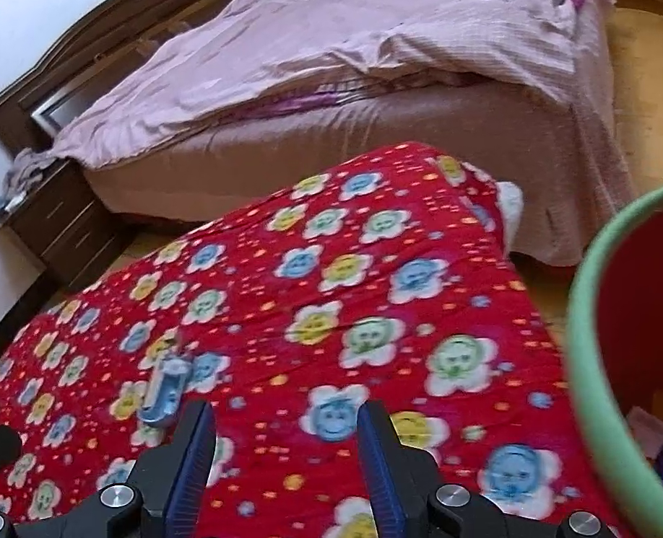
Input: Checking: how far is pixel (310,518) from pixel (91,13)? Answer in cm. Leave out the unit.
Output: 255.3
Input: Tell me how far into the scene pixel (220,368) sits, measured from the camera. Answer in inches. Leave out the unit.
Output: 11.7
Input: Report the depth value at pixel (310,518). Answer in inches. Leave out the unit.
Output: 7.6
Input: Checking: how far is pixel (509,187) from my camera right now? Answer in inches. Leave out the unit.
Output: 19.9
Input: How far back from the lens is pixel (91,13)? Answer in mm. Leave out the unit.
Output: 1842
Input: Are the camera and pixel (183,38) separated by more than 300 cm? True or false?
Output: false
